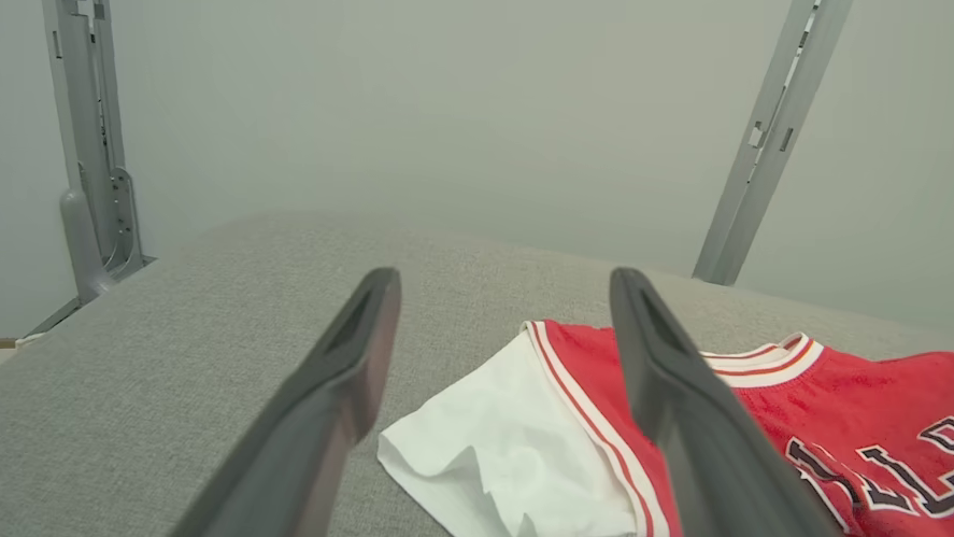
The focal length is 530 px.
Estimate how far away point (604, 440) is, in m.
0.286
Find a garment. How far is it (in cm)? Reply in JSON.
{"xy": [944, 458], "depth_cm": 24.8}
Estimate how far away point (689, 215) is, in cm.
82.4
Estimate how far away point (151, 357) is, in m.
0.316
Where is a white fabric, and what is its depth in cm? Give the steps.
Pixel: (490, 453)
Endpoints: (439, 522), (583, 430)
Size in pixels = √((583 - 439)² + (522 - 430)²) = 171 px
Actual size ≈ 8.9 cm
Distance from the camera = focal length × actual size / size in pixels = 530 × 8.9 / 171 = 27.6 cm
